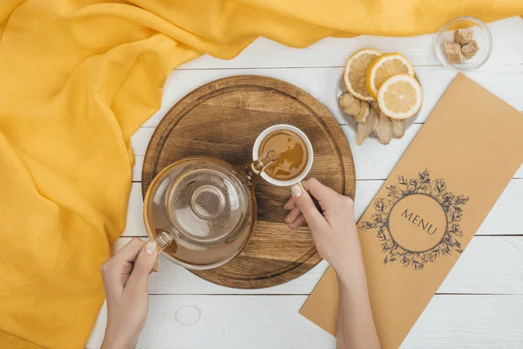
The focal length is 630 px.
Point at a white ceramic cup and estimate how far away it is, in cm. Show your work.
Pixel: (306, 145)
Endpoints: (271, 126), (298, 182)
Size in pixels = sqrt((298 - 271)**2 + (182 - 126)**2) = 62 px
Real size ~ 8.6 cm
Distance = focal length * real size / size in pixels = 630 * 8.6 / 62 = 87.4 cm
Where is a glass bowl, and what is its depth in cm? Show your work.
Pixel: (478, 37)
Endpoints: (436, 38), (492, 47)
Size in pixels = sqrt((492 - 436)**2 + (47 - 38)**2) = 57 px
Real size ~ 8.2 cm
Distance = focal length * real size / size in pixels = 630 * 8.2 / 57 = 90.6 cm
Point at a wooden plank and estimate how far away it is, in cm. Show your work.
Pixel: (236, 147)
Endpoints: (233, 78), (273, 283)
Size in pixels = sqrt((273 - 233)**2 + (283 - 78)**2) = 209 px
Real size ~ 29.8 cm
Distance = focal length * real size / size in pixels = 630 * 29.8 / 209 = 89.8 cm
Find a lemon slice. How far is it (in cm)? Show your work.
Pixel: (359, 73)
Endpoints: (356, 97), (363, 49)
Size in pixels = sqrt((363 - 356)**2 + (97 - 49)**2) = 49 px
Real size ~ 6.9 cm
Distance = focal length * real size / size in pixels = 630 * 6.9 / 49 = 88.7 cm
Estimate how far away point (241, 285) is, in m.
0.897
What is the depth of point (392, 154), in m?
0.924
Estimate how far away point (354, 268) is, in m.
0.878
